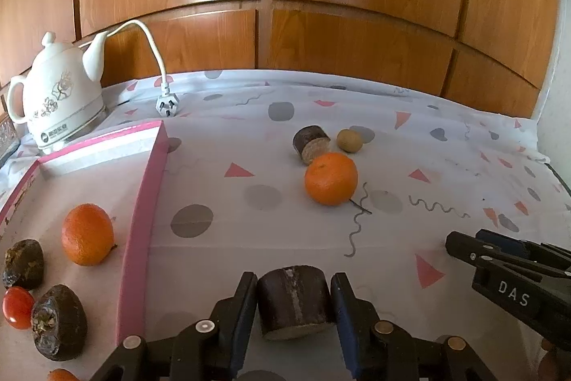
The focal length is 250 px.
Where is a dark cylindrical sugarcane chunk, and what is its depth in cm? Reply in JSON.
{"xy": [295, 306], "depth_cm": 9.5}
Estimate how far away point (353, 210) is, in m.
0.187
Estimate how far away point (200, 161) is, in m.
0.210
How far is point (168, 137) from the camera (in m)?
0.238
